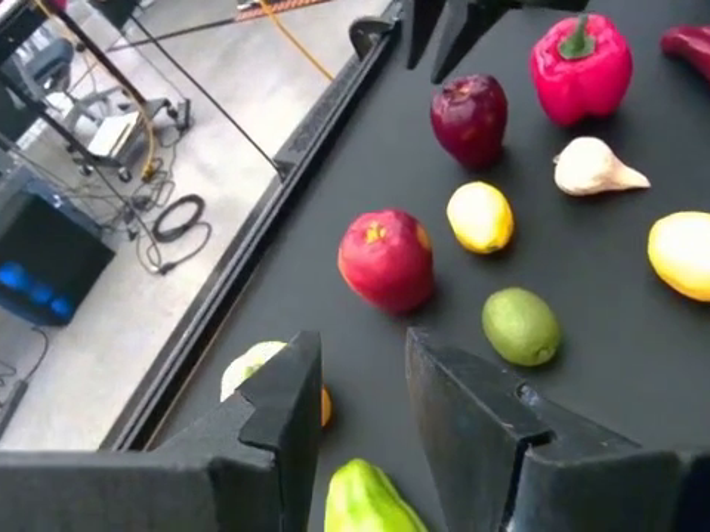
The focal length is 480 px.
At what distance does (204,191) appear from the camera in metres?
2.369

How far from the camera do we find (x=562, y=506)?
5.0 centimetres

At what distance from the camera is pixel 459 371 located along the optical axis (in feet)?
0.267

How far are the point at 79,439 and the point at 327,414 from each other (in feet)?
5.958

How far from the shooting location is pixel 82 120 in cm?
332.7

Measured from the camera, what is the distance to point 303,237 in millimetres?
539

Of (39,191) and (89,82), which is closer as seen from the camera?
(39,191)

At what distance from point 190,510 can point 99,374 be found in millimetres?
2216

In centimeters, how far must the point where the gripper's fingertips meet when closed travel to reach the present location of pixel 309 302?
37.5

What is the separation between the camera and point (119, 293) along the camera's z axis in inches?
86.58

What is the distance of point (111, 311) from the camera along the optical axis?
84.45 inches

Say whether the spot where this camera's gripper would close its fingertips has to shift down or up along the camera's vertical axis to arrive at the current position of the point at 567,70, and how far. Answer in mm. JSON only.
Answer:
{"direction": "up", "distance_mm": 185}

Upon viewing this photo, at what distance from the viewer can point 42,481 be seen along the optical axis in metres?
0.033

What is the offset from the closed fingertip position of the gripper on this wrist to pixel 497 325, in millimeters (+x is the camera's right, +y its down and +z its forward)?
(97, 21, 229)

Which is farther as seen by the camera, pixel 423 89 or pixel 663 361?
pixel 423 89

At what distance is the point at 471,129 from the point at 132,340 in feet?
6.206

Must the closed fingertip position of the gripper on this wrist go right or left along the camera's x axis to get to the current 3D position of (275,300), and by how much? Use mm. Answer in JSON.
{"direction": "left", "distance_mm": 86}

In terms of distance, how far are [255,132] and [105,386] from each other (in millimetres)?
1421

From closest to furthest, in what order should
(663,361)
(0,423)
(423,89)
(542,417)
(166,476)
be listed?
(166,476), (542,417), (663,361), (423,89), (0,423)

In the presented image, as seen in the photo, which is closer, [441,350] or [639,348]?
[441,350]

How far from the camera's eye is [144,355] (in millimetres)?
1868

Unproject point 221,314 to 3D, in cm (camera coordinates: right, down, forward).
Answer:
(-14.8, 5.3, 51.8)

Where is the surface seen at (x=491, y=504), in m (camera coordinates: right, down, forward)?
(0.018, 0.032, 0.065)

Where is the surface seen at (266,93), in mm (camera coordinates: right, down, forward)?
(-495, -962, 2648)

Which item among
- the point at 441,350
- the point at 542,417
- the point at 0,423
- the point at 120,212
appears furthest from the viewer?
the point at 120,212

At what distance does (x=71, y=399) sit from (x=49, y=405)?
15.2cm

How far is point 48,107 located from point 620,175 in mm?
3710
